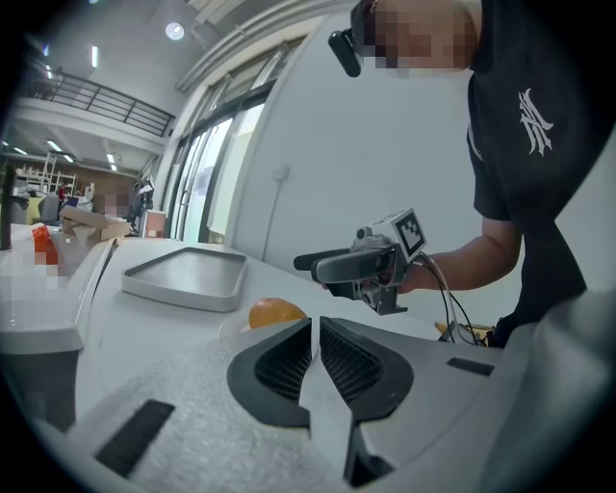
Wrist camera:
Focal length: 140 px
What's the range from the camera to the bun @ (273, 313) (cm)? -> 19.5 cm
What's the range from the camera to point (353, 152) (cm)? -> 64.5 cm
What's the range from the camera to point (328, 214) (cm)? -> 69.2 cm
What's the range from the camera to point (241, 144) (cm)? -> 148.0 cm
